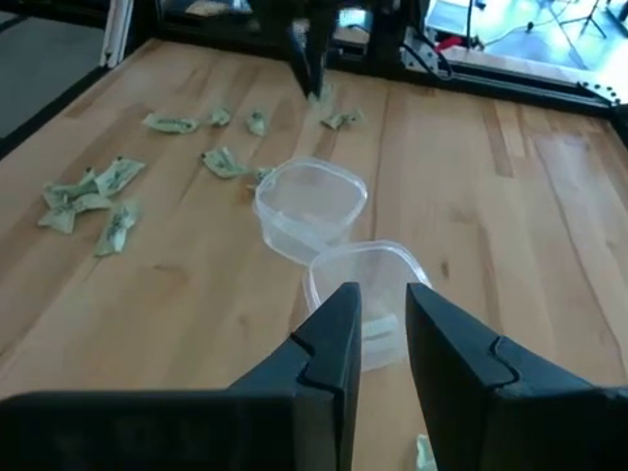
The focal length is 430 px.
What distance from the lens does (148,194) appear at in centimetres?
42.7

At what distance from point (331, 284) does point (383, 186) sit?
18.3cm

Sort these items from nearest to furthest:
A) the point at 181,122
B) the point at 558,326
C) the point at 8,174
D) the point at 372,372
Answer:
the point at 372,372 → the point at 558,326 → the point at 8,174 → the point at 181,122

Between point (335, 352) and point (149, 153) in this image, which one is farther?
point (149, 153)

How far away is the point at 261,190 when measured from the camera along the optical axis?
0.358m

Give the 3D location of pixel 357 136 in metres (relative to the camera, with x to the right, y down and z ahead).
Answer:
(0.055, -0.123, 0.529)

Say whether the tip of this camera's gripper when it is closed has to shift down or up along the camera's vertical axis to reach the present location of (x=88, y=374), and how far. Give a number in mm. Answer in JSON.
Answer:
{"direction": "down", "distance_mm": 75}

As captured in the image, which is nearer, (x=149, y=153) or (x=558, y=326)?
(x=558, y=326)

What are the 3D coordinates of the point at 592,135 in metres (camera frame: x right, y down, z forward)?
(0.403, -0.145, 0.582)

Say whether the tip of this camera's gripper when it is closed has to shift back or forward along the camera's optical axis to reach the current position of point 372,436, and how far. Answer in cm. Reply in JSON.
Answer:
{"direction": "forward", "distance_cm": 17.1}

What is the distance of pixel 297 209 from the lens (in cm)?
41.7

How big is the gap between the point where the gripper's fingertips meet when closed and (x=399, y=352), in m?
0.231

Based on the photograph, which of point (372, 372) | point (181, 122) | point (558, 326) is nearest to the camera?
point (372, 372)

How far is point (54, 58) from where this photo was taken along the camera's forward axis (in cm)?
234.2

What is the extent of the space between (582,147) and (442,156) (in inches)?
8.59

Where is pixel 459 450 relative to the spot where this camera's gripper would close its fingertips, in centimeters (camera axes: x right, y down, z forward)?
(0.5, 1.9, -3.7)

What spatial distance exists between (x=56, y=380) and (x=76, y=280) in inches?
3.30

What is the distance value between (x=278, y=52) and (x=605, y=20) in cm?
437.2

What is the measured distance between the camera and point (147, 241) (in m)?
0.385

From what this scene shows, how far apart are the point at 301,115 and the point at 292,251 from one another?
246 mm

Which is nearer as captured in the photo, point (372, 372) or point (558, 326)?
point (372, 372)

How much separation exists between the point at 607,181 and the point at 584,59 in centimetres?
327.0

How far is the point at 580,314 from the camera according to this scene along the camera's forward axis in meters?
0.357

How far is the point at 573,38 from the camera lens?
331.8 centimetres

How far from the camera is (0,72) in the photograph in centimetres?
218.9

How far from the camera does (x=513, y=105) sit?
62.6cm

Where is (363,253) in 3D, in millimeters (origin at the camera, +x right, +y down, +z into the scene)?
(38, 13, 323)
